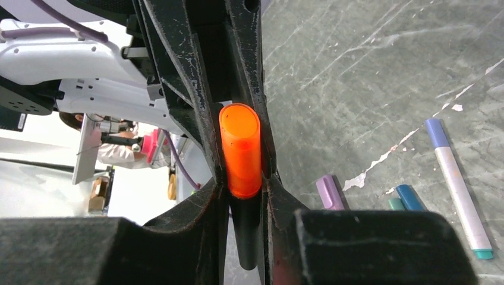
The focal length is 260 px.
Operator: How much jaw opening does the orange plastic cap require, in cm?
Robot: 1.5 centimeters.
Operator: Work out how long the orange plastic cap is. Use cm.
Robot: 4.1 centimeters.
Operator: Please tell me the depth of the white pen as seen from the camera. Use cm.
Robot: 19.9 centimeters.
